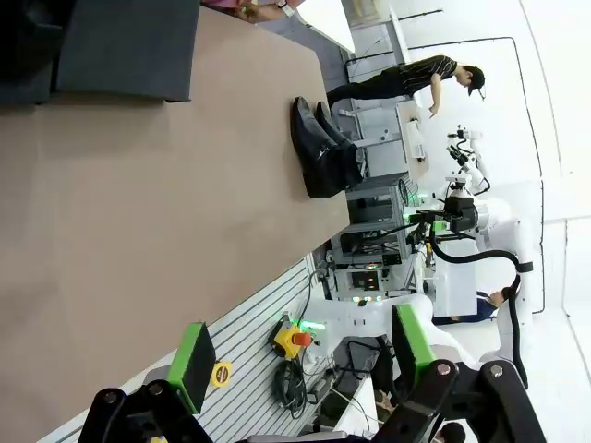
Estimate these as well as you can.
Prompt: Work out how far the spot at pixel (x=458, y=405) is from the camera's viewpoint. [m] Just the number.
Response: 0.091

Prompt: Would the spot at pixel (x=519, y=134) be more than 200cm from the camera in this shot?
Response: Yes.

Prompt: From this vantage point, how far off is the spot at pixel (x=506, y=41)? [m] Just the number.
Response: 3.058

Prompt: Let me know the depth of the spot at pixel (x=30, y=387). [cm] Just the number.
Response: 26.2

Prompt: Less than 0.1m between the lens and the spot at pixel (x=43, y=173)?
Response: No.

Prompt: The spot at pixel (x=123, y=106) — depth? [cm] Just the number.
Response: 41.5

